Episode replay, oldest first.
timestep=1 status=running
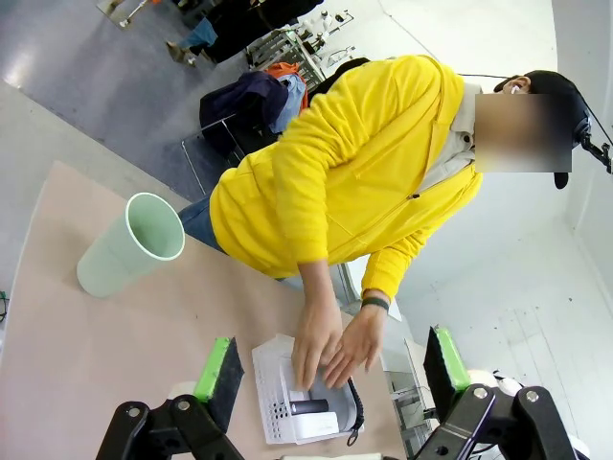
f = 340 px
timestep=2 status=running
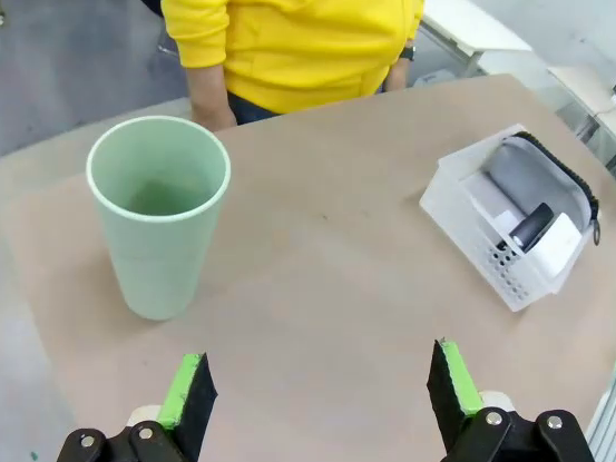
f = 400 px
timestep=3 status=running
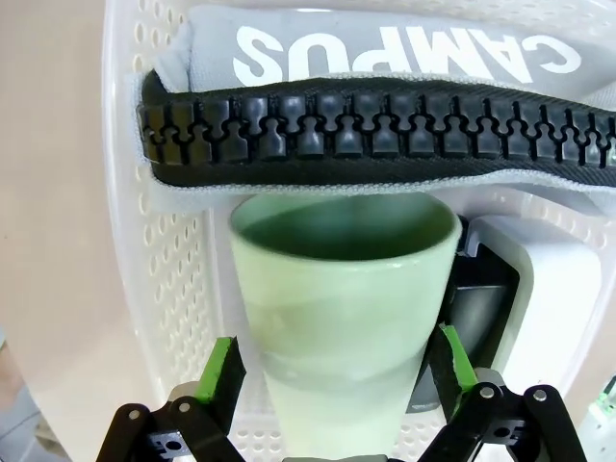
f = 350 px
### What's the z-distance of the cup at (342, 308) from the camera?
0.10 m

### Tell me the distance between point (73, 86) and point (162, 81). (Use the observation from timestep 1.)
1.00 m

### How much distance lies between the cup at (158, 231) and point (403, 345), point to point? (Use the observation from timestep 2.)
0.28 m

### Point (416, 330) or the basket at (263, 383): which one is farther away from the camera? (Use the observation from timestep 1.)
point (416, 330)

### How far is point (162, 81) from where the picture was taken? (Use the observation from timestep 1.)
2.49 m

